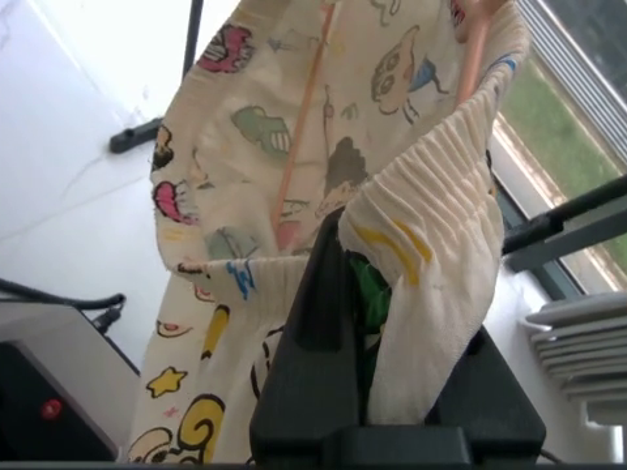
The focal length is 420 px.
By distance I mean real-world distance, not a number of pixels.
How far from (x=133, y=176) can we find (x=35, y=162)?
214 millimetres

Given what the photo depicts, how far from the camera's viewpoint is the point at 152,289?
1.04 meters

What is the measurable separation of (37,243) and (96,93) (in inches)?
15.71

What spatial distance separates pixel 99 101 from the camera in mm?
1083

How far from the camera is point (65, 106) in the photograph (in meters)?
1.06

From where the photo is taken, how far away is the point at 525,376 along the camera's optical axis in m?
1.24

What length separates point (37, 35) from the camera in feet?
3.52

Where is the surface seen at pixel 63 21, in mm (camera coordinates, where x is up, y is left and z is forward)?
(550, 642, 1102)

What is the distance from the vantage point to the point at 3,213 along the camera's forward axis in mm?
971

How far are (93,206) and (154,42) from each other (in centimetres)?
48.1

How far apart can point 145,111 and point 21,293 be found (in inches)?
20.54

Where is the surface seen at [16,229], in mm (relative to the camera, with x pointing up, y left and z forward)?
(13, 667, 972)

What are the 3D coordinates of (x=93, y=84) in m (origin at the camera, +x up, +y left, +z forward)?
(0.383, 0.555, 1.087)

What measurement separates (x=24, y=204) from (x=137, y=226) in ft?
0.81

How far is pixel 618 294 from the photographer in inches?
38.17

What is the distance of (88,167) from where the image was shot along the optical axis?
1.05 meters

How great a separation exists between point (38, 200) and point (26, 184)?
4.4 centimetres

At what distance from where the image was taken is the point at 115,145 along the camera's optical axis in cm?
107.8
